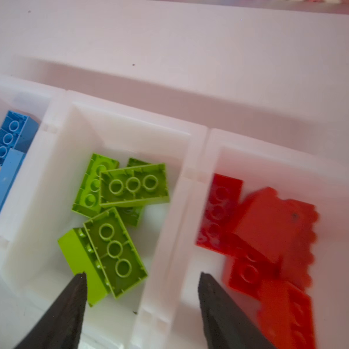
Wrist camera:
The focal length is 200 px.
Prompt: Which object has the greater depth, the containers at (x=128, y=116) or point (x=143, y=321)?
Response: Of the pair the containers at (x=128, y=116) and point (x=143, y=321), the one farther out is the containers at (x=128, y=116).

Prompt: So how far away from us is point (x=108, y=143) in this picture?
Response: The depth of point (x=108, y=143) is 20.9 cm.

Prompt: Is point (x=76, y=299) nearer to the camera than point (x=126, y=74), or the other way round?
Response: In the comparison between point (x=126, y=74) and point (x=76, y=299), the closer to the camera is point (x=76, y=299).

Prompt: What's the distance from my viewpoint to point (x=294, y=287)?
Response: Point (x=294, y=287) sits 15.9 cm from the camera.

